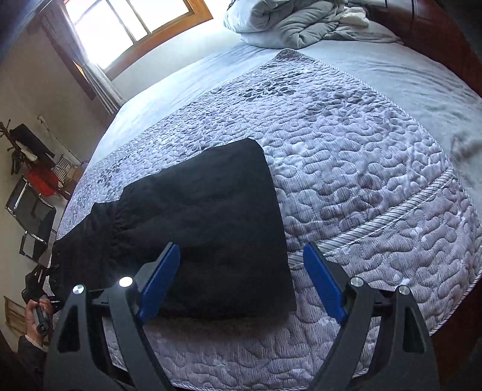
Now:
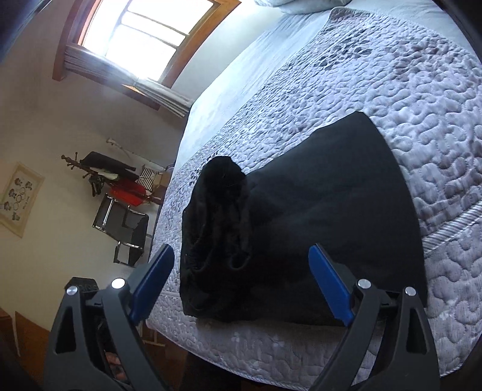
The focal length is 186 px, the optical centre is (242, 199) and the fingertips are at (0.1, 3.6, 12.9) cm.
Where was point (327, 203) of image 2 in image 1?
[199, 210]
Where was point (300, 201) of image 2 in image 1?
[178, 204]
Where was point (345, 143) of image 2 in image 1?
[228, 163]
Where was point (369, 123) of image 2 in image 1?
[258, 150]
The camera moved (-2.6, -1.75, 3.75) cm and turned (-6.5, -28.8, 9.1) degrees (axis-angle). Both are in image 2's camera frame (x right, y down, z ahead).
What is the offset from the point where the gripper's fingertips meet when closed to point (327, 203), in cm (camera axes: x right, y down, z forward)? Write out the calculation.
Match in image 1: (199, 210)
Lens distortion: too large to triangulate
Depth by eye ≈ 17.6 cm
Right of the camera ≈ 8.7 cm
Down from the camera ≈ 0.5 cm
From the fingertips = (right, down, depth) - fingertips = (8.7, 0.5, 17.6) - (0.1, 3.6, 12.9) = (8.6, -3.1, 4.7) cm
Between the fingers? no
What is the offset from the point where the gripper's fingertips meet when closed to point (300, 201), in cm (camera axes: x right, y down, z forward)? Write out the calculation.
Match in image 1: (178, 204)
Lens distortion: too large to triangulate
Depth by eye ≈ 20.1 cm
Right of the camera ≈ 6.5 cm
Down from the camera ≈ 0.3 cm
From the fingertips = (right, down, depth) - fingertips = (6.5, 0.3, 20.1) - (0.1, 3.6, 12.9) = (6.4, -3.3, 7.2) cm
Between the fingers? no
